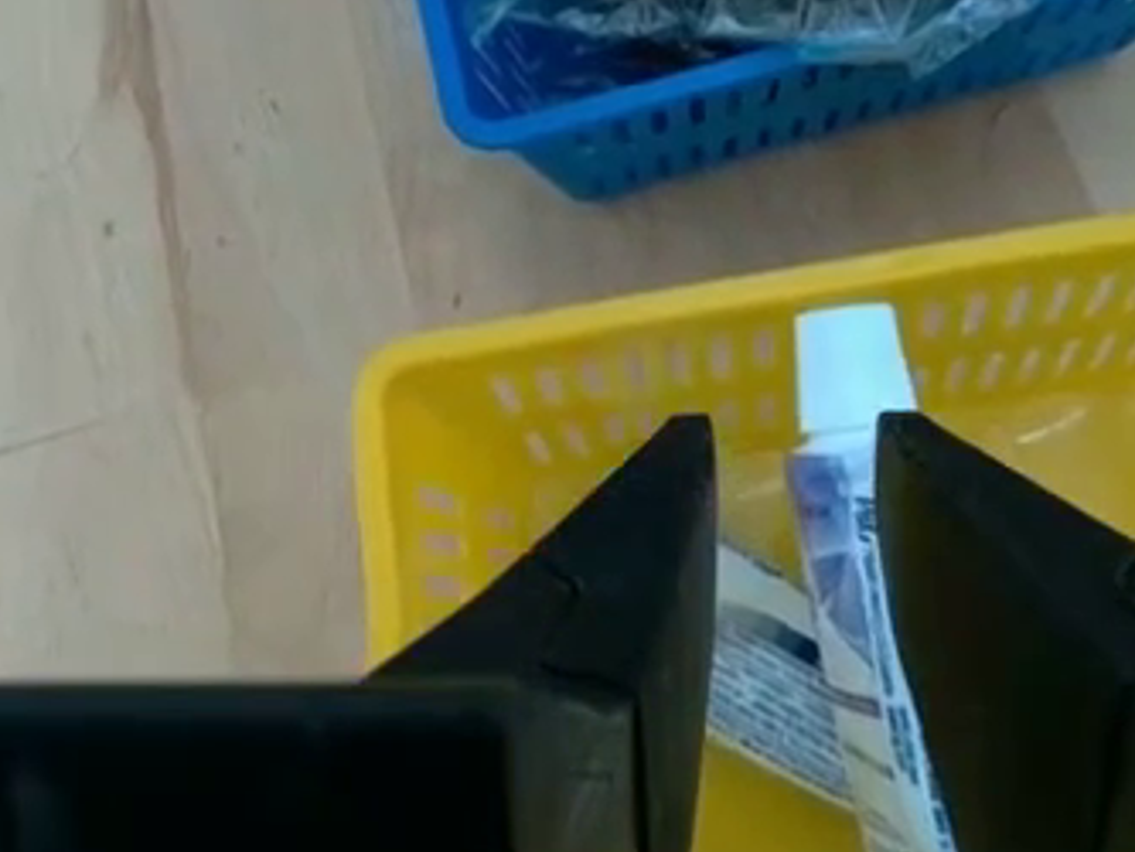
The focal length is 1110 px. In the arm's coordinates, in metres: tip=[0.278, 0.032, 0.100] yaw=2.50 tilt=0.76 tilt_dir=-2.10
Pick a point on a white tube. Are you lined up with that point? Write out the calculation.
White tube: at (833, 499)
Going straight down, the gripper lands at: (795, 529)
Offset right in the picture ~ 0.006 m
Offset up in the picture ~ 0.003 m
Picture right, in the arm's axes = (cos(yaw), sin(yaw)) = (cos(2.50), sin(2.50)) = (-0.801, 0.598)
Picture up, in the arm's axes = (-sin(yaw), cos(yaw)) = (-0.598, -0.801)
Move = offset right * picture right + offset up * picture up = 0.006 * (-0.801, 0.598) + 0.003 * (-0.598, -0.801) = (-0.007, 0.001) m
Goal = tip + move = (0.278, 0.032) + (-0.007, 0.001) = (0.271, 0.033) m
Length of the move = sqrt((-0.007)**2 + 0.001**2) = 0.007 m
Lined up (within 0.02 m)? 0.007 < 0.02, so yes
